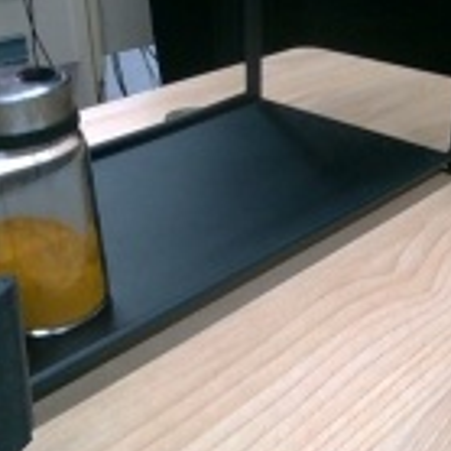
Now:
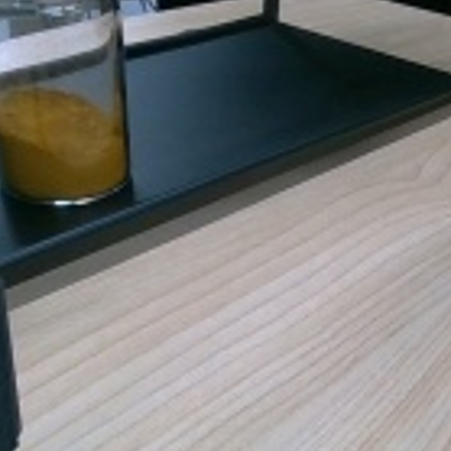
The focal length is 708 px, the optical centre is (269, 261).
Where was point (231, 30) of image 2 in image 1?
[215, 112]
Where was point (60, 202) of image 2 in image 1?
[38, 332]
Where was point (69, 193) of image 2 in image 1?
[48, 322]
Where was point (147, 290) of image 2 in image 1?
[124, 421]
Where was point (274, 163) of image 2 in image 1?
[250, 269]
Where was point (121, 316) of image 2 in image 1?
out of view
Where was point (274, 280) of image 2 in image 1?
[248, 402]
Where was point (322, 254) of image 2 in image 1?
[296, 368]
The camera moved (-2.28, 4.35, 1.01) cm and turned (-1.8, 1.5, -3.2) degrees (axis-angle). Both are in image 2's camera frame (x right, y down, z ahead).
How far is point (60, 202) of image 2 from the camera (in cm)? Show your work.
Match in image 1: (38, 332)
Lens distortion: small
Corrected for the turn = (38, 332) rotated by (1.8, -1.5, 3.2) degrees = (15, 297)
Disparity in y = 297 - 202 = 95 px
Pixels from centre = 297 - 261 = 36 px
Depth = (focal length * move down - pixels from centre * move ahead) / disparity = (708 * 4.35 - 36 * 1.01) / 95 = (3079.8 - 36.36) / 95 = 3043.44 / 95 = 32.0 cm
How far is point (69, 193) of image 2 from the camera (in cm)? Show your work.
Match in image 1: (48, 322)
Lens distortion: small
Corrected for the turn = (48, 322) rotated by (1.8, -1.5, 3.2) degrees = (25, 287)
Disparity in y = 287 - 193 = 94 px
Pixels from centre = 287 - 261 = 26 px
Depth = (focal length * move down - pixels from centre * move ahead) / disparity = (708 * 4.35 - 26 * 1.01) / 94 = (3079.8 - 26.26) / 94 = 3053.54 / 94 = 32.5 cm
